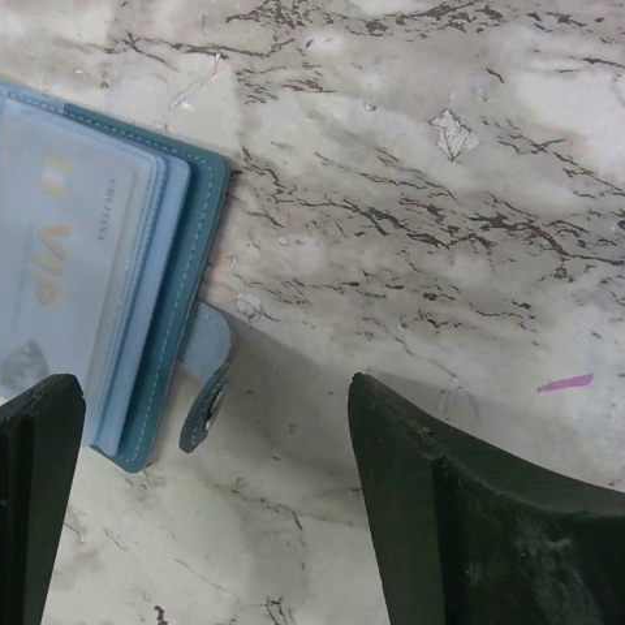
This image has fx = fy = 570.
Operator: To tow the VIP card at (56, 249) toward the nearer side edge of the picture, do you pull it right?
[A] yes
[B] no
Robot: B
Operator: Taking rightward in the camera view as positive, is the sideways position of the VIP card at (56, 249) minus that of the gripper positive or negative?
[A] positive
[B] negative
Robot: B
